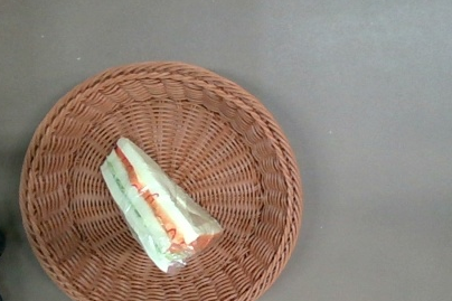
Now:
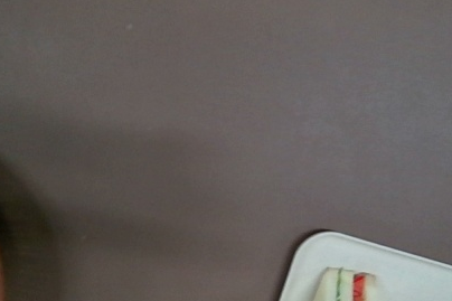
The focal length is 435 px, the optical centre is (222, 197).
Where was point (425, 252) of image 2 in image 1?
out of view
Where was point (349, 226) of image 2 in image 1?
out of view
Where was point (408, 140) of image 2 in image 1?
out of view
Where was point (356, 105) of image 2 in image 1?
out of view
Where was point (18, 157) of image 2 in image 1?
[266, 75]
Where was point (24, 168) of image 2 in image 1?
[272, 84]
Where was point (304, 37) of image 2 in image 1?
out of view
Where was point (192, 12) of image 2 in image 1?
out of view
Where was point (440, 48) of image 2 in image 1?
out of view
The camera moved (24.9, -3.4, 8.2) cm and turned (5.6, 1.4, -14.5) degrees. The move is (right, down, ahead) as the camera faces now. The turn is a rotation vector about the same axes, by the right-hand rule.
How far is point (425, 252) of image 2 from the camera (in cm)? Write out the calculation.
Match in image 1: out of view, so can't triangulate
Depth by eye ≈ 41.1 cm
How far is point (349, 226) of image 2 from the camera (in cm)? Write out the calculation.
Match in image 1: out of view, so can't triangulate
Depth by eye ≈ 40.7 cm
